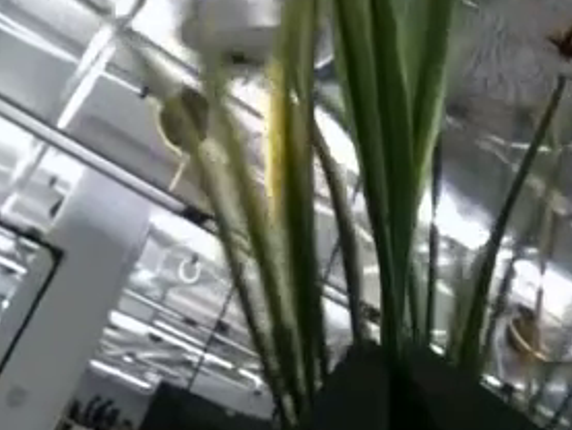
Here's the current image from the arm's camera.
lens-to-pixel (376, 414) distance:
8 centimetres
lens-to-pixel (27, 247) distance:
341 centimetres
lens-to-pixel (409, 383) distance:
9 centimetres
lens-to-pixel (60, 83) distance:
344 centimetres
